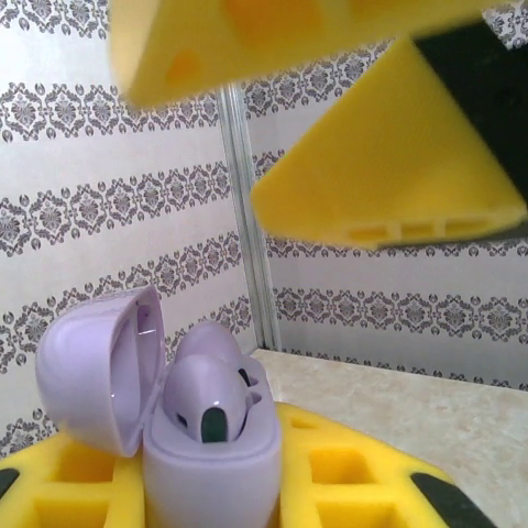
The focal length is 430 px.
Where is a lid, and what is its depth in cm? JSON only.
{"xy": [99, 369], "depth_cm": 5.7}
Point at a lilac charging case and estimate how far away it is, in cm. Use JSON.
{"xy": [209, 457], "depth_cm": 5.7}
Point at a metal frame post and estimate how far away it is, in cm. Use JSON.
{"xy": [245, 220], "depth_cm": 85.4}
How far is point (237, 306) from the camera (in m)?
0.864
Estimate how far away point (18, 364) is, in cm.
53.5
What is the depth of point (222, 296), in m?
0.831
